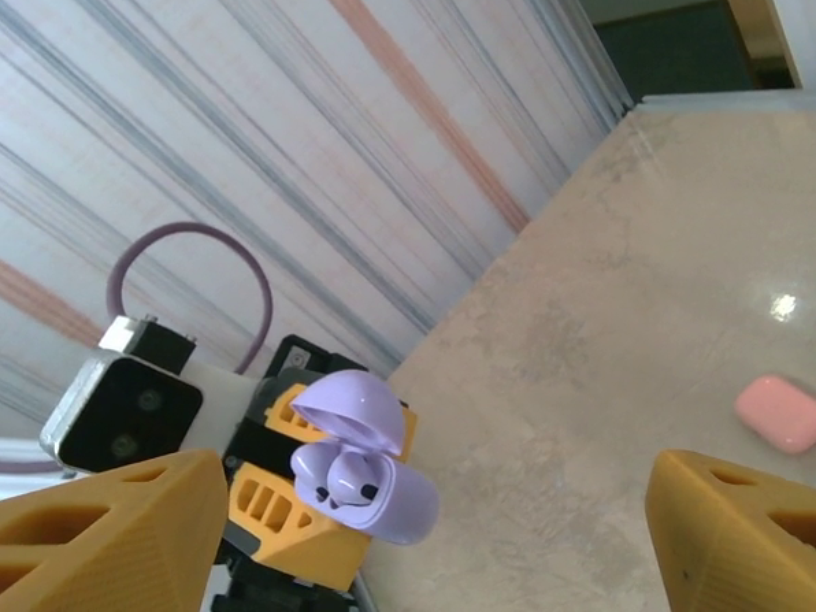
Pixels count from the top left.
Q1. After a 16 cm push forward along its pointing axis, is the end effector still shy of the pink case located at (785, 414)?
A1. yes

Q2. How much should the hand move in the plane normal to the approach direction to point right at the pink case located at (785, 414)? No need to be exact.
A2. You'd move 25 cm to the right and 19 cm down.

